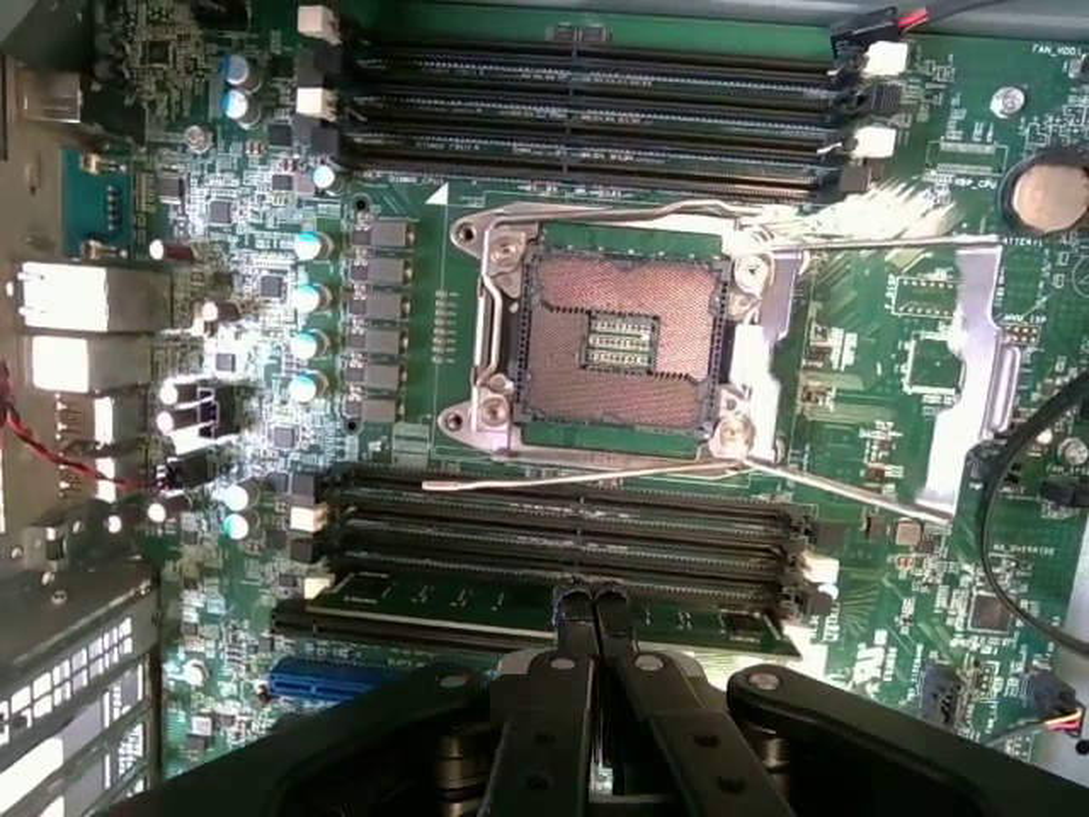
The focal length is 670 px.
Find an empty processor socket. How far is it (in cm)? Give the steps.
Position in the image: (611, 332)
Endpoints: (523, 334), (720, 349)
Size in the image = √((720 − 523)² + (349 − 334)²) = 198 px
Real size ≈ 5.7 cm
Distance = focal length × real size / size in the image = 670 × 5.7 / 198 = 19.3 cm
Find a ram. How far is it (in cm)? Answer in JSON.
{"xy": [511, 601], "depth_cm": 19.5}
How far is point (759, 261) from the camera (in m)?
0.185
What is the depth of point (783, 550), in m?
0.194
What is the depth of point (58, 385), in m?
0.181
